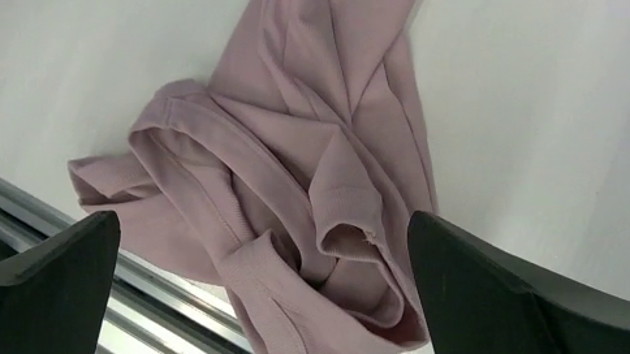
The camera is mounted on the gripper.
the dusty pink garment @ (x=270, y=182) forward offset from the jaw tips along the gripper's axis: 4.7 inches
